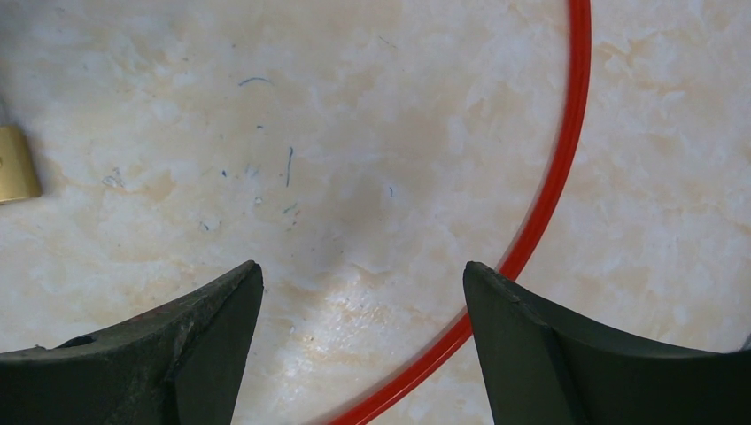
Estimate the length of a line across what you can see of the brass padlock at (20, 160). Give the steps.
Actual size ≈ 3.9 cm
Edges: (20, 130), (20, 199)
Apparent size = 199 − 130 = 69 px
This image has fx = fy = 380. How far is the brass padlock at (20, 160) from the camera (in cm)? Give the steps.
Depth = focal length × actual size / apparent size = 380 × 3.9 / 69 = 21.5 cm
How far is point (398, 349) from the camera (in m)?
0.26
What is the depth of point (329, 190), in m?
0.24
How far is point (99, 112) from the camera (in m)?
0.22
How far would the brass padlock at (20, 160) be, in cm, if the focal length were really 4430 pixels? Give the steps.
Depth = focal length × actual size / apparent size = 4430 × 3.9 / 69 = 250.4 cm
